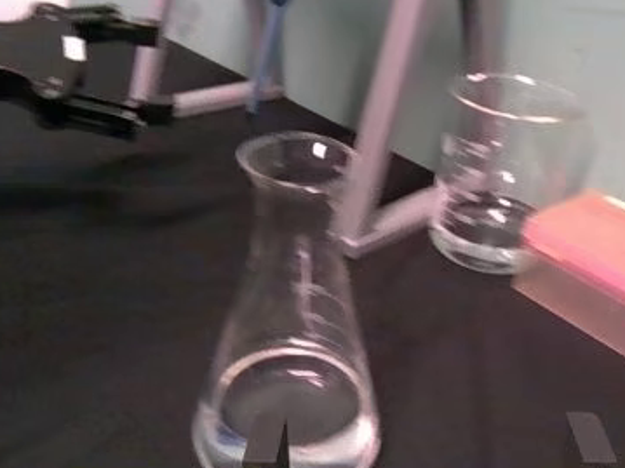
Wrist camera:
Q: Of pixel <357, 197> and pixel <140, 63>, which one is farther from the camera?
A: pixel <140, 63>
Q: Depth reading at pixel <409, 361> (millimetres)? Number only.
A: 387
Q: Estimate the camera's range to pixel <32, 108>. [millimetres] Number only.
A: 409
